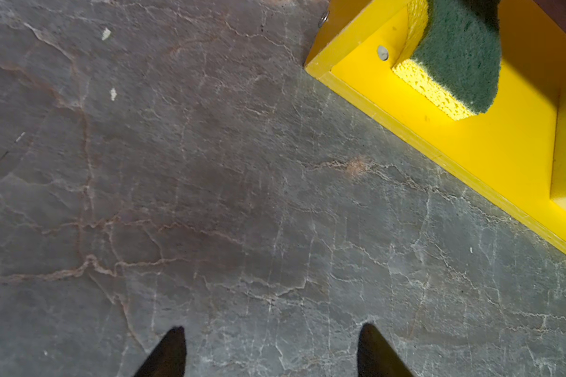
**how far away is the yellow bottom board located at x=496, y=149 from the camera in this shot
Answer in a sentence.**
That's 243mm.

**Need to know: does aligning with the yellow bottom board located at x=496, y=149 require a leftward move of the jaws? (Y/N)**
N

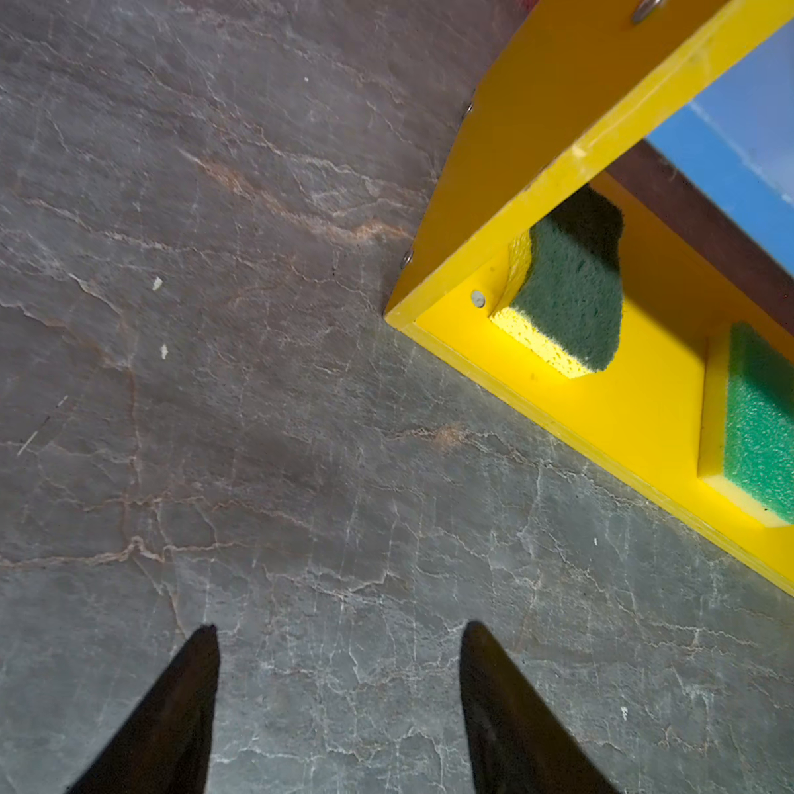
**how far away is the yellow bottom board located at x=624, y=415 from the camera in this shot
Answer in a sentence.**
That's 273mm.

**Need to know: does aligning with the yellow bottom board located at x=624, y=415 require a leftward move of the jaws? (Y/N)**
N

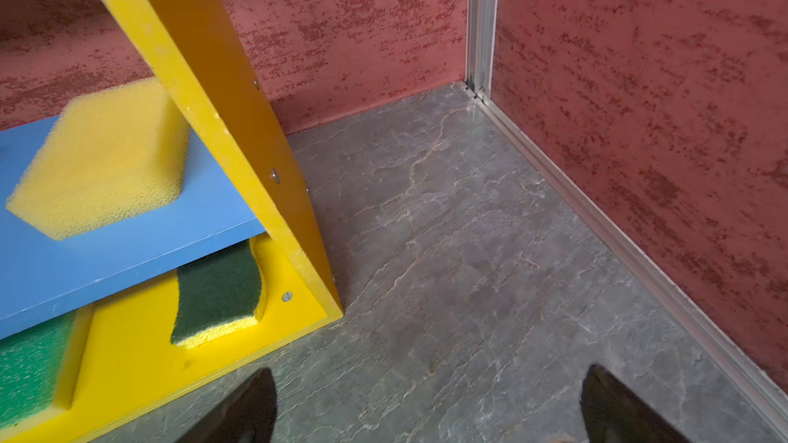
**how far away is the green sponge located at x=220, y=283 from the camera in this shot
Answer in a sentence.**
That's 280mm.

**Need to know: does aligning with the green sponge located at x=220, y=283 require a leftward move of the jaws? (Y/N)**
Y

